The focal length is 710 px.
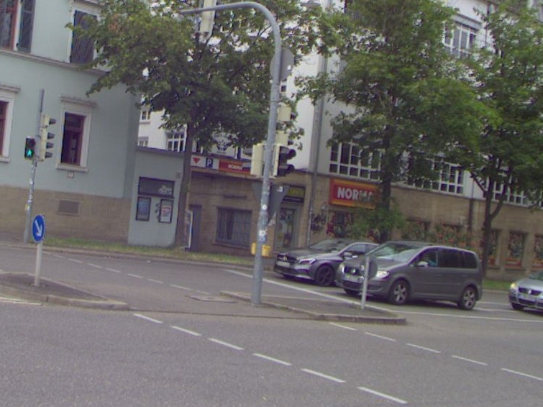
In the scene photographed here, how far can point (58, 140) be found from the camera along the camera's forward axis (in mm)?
24087

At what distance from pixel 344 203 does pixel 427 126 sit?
7.37 metres

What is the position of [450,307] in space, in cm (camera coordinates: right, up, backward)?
(484, -277, -2118)

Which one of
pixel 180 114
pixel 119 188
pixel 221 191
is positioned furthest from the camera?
pixel 221 191

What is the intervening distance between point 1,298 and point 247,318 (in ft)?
13.0

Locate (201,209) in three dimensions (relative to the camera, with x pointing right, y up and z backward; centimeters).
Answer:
(-348, -31, -3528)

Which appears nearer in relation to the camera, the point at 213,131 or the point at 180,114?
the point at 180,114

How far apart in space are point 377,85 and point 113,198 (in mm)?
12733

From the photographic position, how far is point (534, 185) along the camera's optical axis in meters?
32.7

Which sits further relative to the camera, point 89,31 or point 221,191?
point 221,191

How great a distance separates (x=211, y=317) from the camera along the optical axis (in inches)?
429

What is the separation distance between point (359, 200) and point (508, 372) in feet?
81.8

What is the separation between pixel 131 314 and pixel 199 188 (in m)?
25.9

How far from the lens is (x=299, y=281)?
2232 cm

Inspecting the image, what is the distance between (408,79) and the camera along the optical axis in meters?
28.7

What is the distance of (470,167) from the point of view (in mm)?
34883

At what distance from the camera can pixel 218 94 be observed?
74.4 feet

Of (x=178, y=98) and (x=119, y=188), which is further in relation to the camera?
(x=119, y=188)

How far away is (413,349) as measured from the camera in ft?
37.1

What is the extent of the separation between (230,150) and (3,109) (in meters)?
9.68

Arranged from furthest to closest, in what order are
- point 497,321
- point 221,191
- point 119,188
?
point 221,191 → point 119,188 → point 497,321

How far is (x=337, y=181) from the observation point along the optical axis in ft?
113

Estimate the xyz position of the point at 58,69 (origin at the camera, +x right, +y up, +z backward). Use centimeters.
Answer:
(-740, 454, -2395)
